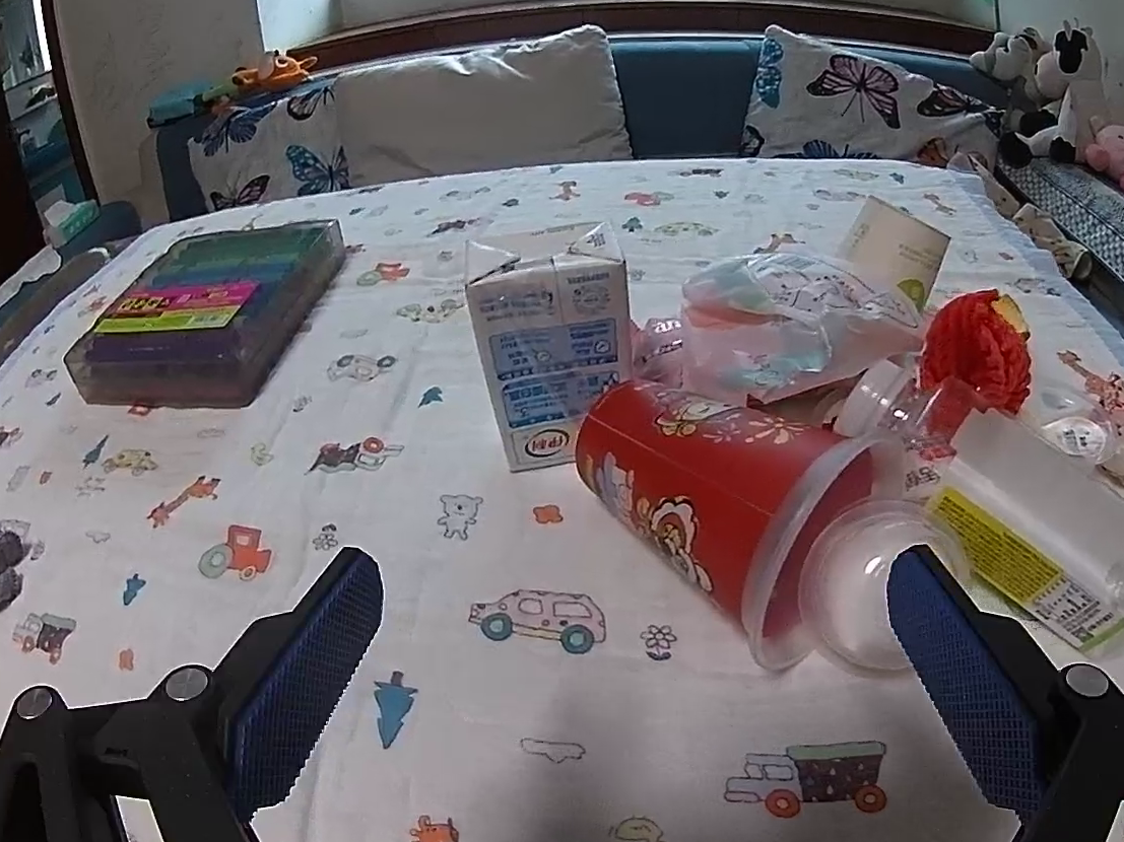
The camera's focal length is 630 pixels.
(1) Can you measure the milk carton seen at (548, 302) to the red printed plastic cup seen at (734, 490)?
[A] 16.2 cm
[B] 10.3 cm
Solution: B
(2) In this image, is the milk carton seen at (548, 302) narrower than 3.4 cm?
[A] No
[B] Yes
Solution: A
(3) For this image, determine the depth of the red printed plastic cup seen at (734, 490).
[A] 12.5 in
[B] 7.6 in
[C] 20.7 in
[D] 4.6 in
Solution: B
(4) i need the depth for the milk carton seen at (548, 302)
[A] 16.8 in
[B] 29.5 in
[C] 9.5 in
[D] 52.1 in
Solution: C
